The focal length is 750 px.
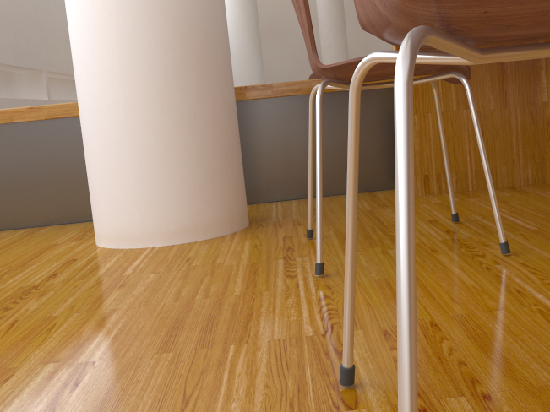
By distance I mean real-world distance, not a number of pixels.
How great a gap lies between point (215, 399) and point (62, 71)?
6929 millimetres

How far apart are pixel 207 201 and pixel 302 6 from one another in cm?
70

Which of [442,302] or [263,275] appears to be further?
[263,275]

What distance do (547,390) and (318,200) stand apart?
0.70 m

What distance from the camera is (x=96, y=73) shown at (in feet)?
6.38

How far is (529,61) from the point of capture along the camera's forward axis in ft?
7.60

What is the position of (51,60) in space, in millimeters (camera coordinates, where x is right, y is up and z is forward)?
(-2050, 1348, 7046)

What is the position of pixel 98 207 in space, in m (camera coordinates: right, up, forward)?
(-0.47, 0.00, 2.04)

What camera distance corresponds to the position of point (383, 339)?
1012 mm

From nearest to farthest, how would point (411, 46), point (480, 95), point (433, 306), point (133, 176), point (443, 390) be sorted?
point (411, 46) < point (443, 390) < point (433, 306) < point (133, 176) < point (480, 95)

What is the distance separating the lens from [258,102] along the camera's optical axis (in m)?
2.59

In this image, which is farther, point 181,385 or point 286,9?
point 286,9

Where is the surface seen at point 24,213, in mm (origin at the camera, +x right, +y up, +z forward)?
(-849, -22, 2637)

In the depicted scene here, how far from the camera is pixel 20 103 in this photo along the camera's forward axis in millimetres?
6098

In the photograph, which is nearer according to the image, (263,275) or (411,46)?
(411,46)

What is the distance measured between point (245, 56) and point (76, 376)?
8.16 metres

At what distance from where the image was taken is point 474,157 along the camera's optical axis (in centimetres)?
236

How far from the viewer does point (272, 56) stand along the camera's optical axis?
13.3 meters

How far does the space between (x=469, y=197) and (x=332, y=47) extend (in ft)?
31.6

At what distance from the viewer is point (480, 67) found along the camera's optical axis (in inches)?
91.3

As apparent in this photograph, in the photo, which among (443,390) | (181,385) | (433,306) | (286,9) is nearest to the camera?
(443,390)

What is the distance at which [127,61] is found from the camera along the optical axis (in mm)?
1907

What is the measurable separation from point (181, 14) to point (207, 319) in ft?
3.21
